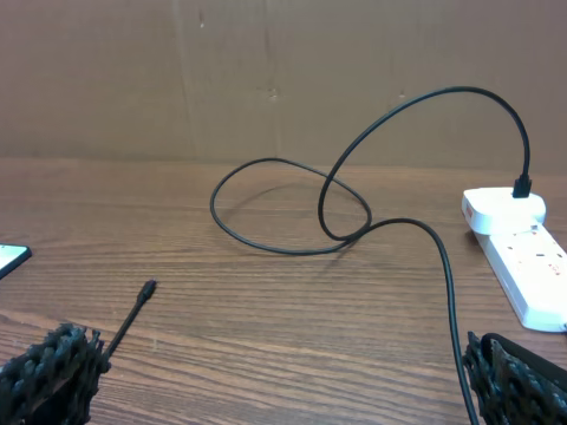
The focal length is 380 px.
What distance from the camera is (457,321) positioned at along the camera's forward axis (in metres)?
0.32

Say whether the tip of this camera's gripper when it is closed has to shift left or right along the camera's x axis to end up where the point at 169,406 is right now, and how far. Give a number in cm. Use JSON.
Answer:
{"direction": "left", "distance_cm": 8.2}

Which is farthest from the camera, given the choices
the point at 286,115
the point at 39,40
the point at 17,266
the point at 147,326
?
the point at 39,40

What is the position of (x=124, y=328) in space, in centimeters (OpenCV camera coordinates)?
(-13.8, 10.1, 33.6)

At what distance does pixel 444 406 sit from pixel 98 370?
240mm

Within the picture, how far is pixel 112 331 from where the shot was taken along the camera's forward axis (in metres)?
0.34

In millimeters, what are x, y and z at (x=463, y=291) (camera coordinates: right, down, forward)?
(166, 72, 348)

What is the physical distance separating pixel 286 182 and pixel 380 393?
1.189 ft

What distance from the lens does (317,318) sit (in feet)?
1.09

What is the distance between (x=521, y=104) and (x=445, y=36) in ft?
0.47

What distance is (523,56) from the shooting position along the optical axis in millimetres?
488

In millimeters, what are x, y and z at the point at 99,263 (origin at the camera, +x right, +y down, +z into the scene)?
(-203, 57, 427)

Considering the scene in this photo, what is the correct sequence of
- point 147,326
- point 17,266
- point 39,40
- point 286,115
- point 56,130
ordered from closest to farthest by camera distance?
point 147,326
point 17,266
point 286,115
point 39,40
point 56,130

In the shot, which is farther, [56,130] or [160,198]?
[56,130]

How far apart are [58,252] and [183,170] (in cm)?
24.4

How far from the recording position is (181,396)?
27.7 cm

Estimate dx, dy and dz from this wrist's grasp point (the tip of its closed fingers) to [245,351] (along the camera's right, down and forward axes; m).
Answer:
(-0.032, 0.077, 0.214)

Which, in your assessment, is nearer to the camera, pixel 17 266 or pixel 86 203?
pixel 17 266

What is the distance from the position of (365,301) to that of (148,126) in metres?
0.51

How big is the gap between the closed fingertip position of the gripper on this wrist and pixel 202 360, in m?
0.23

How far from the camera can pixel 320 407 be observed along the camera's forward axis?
0.858ft

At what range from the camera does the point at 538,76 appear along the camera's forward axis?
1.624 feet

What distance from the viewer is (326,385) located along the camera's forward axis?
27.5 cm

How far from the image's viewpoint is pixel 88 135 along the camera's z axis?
2.360 feet

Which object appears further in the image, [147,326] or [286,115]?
[286,115]

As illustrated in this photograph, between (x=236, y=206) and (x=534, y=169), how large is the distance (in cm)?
43.7

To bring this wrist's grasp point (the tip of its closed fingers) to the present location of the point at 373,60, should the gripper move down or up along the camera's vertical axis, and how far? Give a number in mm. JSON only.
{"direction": "up", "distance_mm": 248}
